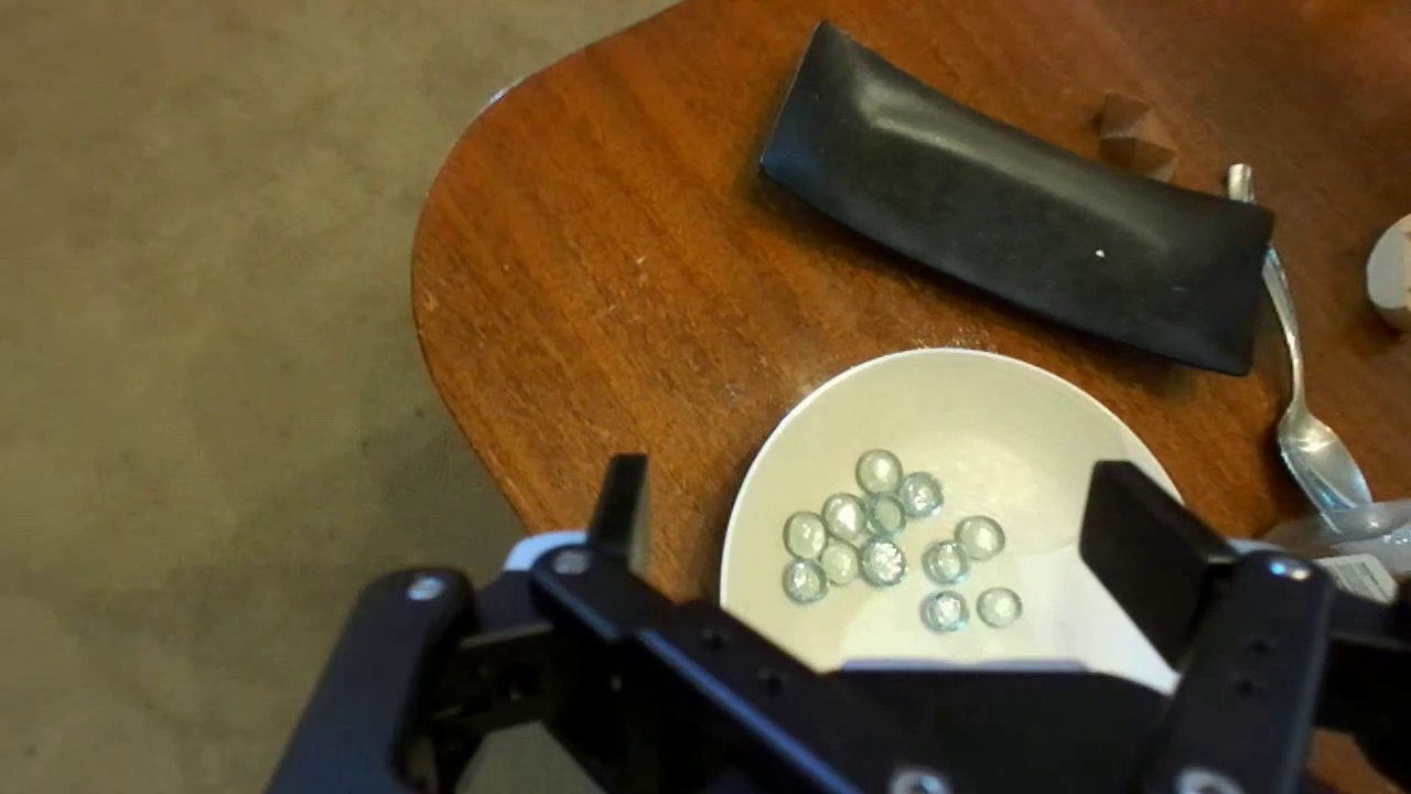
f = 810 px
### real length of the curved black dish @ column 1015, row 211?
10.1 inches

### How far does the camera sit from the curved black dish @ column 1015, row 211?
16.2 inches

